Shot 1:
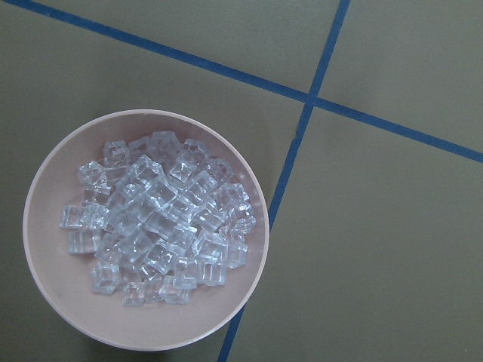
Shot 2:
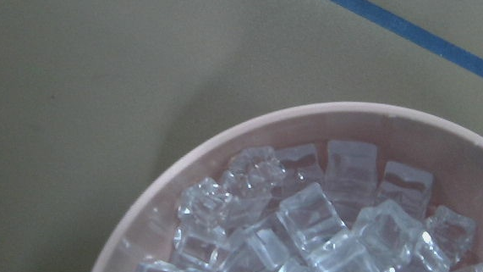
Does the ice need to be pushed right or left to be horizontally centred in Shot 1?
right
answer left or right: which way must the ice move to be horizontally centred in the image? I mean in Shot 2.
left
